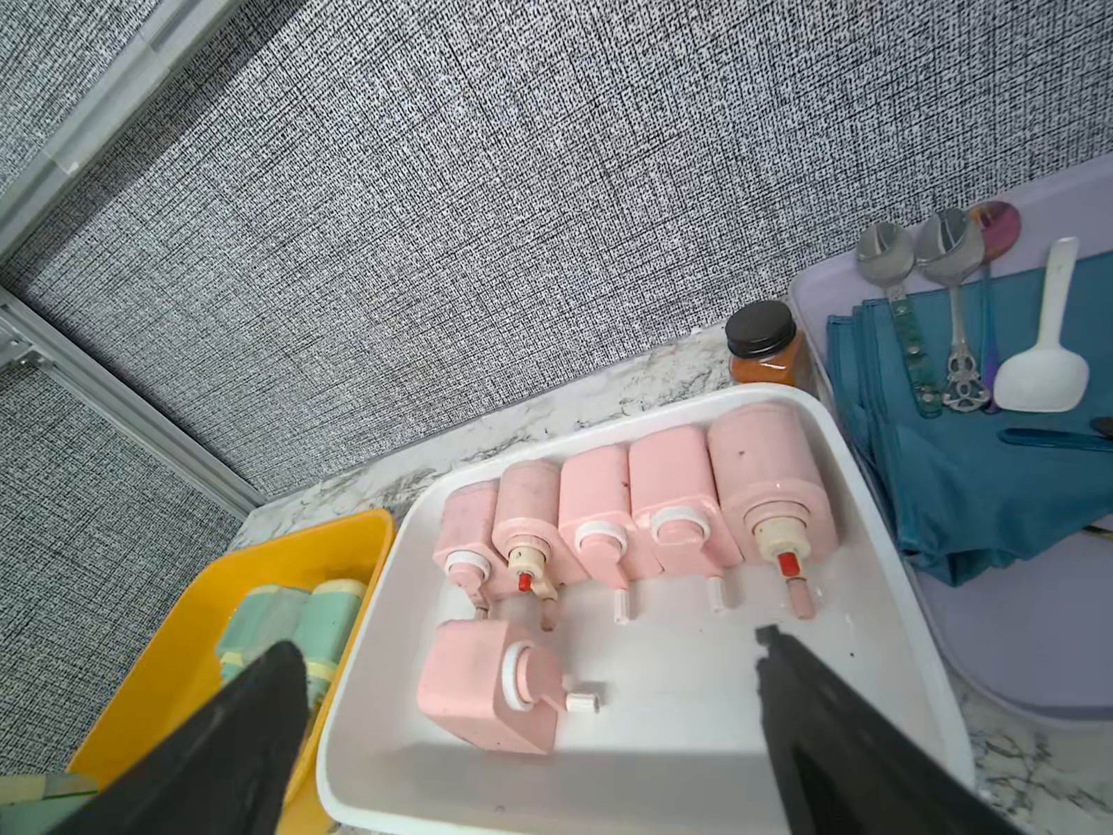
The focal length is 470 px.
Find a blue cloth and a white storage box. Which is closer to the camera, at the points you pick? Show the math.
Blue cloth: pixel (980, 502), depth ≈ 24.6 cm
White storage box: pixel (660, 763), depth ≈ 27.1 cm
Comparison: 24.6 < 27.1
Closer to the camera: blue cloth
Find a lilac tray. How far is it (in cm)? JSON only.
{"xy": [1077, 636], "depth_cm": 22.0}
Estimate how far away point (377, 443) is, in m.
0.770
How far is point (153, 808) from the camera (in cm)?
6.0
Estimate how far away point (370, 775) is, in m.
0.323
